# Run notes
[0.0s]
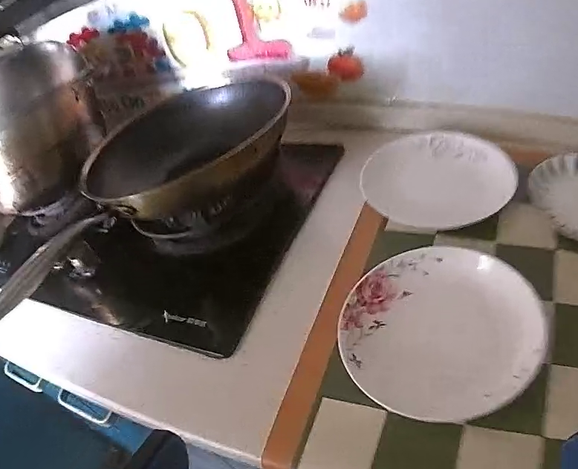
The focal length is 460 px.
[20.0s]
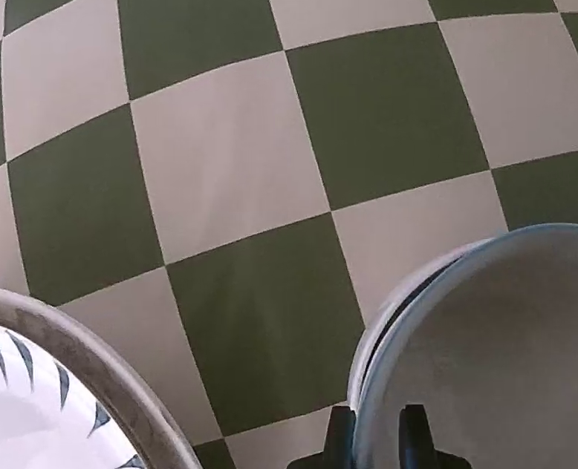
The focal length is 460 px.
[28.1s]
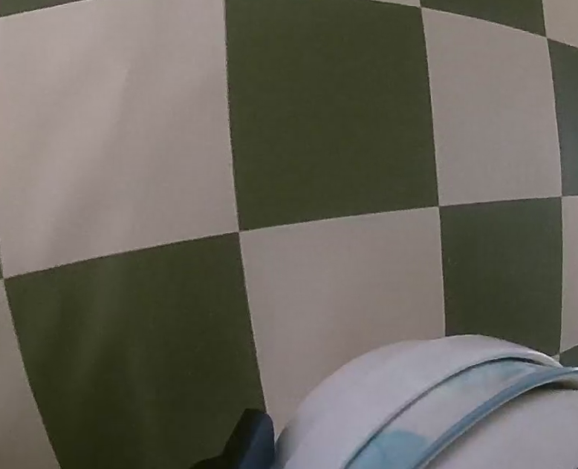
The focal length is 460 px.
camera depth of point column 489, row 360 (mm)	90
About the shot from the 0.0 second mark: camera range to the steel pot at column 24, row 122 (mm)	634
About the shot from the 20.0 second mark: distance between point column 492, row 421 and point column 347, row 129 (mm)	132
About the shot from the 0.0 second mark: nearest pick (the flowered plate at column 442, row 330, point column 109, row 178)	flowered plate at column 442, row 330
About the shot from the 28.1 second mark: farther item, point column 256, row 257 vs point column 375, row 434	point column 256, row 257
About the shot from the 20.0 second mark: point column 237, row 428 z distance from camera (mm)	184
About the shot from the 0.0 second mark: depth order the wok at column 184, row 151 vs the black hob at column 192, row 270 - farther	wok
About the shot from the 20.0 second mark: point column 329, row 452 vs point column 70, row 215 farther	point column 70, row 215
